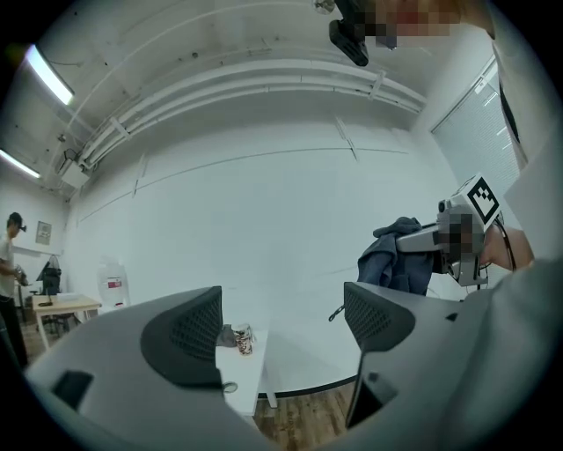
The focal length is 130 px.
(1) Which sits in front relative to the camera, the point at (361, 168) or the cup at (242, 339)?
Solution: Going with the cup at (242, 339).
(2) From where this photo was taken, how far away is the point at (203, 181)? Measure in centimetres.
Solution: Depth: 109 centimetres.
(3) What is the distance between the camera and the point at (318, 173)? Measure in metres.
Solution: That's 1.12 metres.
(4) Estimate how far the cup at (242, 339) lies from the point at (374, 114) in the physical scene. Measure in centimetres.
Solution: Estimated: 300 centimetres.
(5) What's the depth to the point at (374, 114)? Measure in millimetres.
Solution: The camera is 1429 millimetres from the point at (374, 114).
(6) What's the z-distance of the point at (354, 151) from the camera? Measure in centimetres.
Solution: 120 centimetres, roughly.
